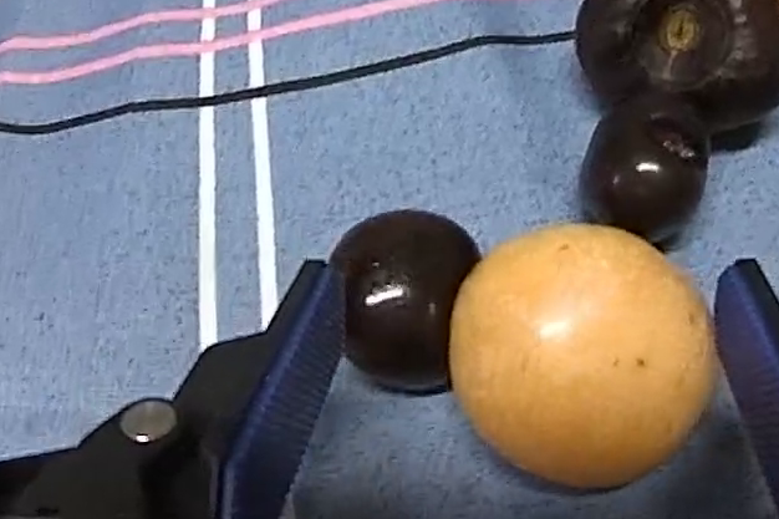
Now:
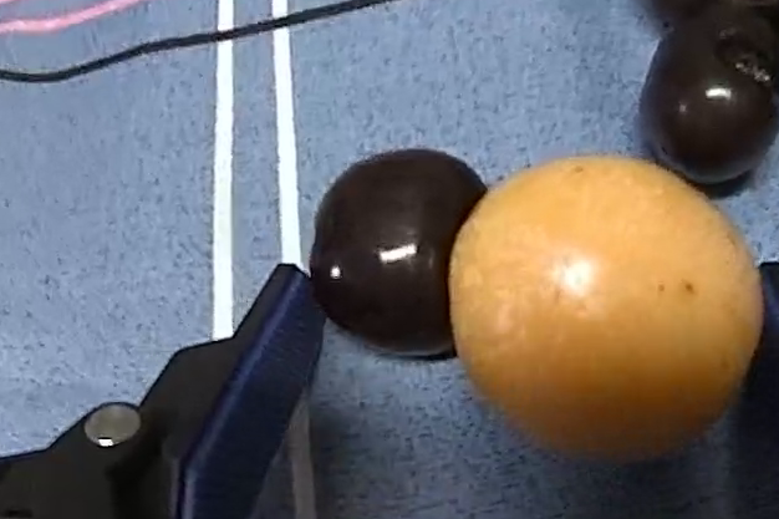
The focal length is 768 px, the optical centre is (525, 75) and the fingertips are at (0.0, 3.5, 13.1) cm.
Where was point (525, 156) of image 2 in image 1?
[480, 222]
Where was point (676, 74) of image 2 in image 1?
[611, 151]
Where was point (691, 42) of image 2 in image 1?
[625, 123]
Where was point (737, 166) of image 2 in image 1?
[664, 230]
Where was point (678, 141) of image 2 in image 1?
[614, 209]
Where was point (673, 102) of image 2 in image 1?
[608, 175]
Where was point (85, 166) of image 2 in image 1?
[75, 214]
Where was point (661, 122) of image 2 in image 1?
[599, 193]
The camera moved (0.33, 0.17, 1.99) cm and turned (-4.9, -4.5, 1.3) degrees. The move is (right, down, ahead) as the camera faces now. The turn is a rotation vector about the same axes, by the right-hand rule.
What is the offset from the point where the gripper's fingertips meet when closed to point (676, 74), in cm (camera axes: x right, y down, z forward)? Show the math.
Same point in image 1: (611, 151)
Lens distortion: small
Without the rotation = (611, 151) rotated by (4.9, 4.5, -1.3) degrees = (673, 83)
Shift in y = 83 - 74 = 9 px, too small to triangulate
Depth ≈ 12.6 cm
Right of the camera = (x - centre x) × depth / focal length = (676 - 525) × 12.6 / 768 = 2.5 cm
Down from the camera = (y - centre y) × depth / focal length = (74 - 75) × 12.6 / 768 = 0.0 cm
Offset = (right, down, depth) - fingertips = (2.5, 0.0, 12.6) - (0.0, 3.5, 13.1) = (2.5, -3.5, -0.5) cm
Is that point where the fingertips would close? no
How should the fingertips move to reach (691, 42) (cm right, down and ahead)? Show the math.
Same point in image 1: (625, 123)
Lens distortion: too large to triangulate
Depth ≈ 12.9 cm
Right of the camera = (x - centre x) × depth / focal length = (691 - 525) × 12.9 / 768 = 2.8 cm
Down from the camera = (y - centre y) × depth / focal length = (42 - 75) × 12.9 / 768 = -0.6 cm
Offset = (right, down, depth) - fingertips = (2.8, -0.6, 12.9) - (0.0, 3.5, 13.1) = (2.8, -4.1, -0.2) cm
Is that point where the fingertips would close? no
